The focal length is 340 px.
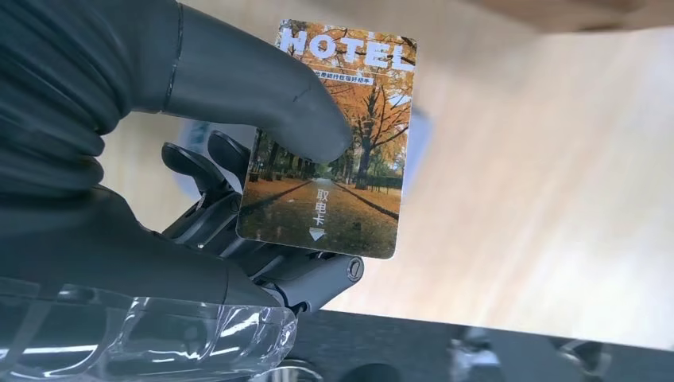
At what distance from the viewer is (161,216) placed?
20.0 centimetres

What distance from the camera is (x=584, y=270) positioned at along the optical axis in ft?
0.99

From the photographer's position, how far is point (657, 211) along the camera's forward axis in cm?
29.4

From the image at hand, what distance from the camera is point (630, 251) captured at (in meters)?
0.31

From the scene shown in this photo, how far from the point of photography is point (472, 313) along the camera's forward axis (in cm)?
29.3

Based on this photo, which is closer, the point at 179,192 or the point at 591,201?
the point at 179,192

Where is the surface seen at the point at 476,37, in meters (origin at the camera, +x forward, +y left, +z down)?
(0.204, -0.084, -0.095)

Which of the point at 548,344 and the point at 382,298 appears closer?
the point at 382,298

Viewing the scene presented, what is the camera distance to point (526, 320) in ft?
1.03

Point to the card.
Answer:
(350,187)

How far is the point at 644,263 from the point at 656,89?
16.8 centimetres

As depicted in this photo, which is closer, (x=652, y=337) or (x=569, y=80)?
(x=569, y=80)

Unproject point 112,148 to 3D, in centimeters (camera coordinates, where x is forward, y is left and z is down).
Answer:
(18.4, 12.1, -2.6)

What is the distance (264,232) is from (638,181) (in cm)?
31.2

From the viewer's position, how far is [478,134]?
0.23 meters

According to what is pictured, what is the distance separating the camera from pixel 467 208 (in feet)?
0.81

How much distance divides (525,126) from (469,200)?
2.44 inches

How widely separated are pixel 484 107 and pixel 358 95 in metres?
0.13
